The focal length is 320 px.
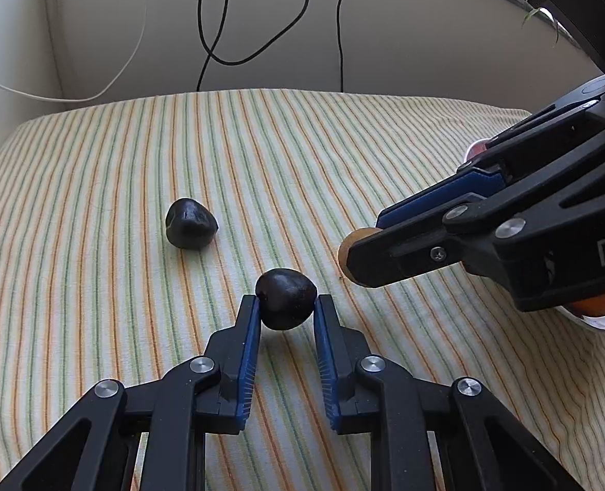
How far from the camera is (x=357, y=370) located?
8.2 cm

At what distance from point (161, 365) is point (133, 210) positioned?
0.090m

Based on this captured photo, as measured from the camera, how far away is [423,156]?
234 millimetres

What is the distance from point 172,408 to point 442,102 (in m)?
0.377

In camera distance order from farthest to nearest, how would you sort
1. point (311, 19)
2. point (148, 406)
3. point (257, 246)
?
point (311, 19) > point (257, 246) > point (148, 406)

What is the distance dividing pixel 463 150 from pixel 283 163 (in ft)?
0.575

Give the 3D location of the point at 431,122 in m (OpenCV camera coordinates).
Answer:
(0.129, -0.119, 0.277)

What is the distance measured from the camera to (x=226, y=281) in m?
0.143

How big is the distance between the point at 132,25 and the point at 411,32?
1.276 feet

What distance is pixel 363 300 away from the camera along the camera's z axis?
14.9 cm

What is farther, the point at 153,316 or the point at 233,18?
the point at 233,18

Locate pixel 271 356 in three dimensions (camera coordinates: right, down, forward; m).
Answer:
(-0.012, 0.046, 0.126)

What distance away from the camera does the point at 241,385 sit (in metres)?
0.077

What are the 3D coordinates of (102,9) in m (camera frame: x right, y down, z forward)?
(-0.231, -0.271, 0.233)

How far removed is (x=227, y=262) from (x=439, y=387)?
0.109 meters

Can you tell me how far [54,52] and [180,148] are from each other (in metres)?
0.298

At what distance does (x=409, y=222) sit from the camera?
10.0cm

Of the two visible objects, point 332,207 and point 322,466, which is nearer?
point 322,466

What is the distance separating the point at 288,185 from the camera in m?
0.189

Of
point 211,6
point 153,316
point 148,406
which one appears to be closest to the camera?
point 148,406

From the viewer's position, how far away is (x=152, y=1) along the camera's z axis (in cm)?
25.0

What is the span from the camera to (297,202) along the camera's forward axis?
180 mm

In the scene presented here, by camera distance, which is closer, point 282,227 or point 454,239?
point 454,239
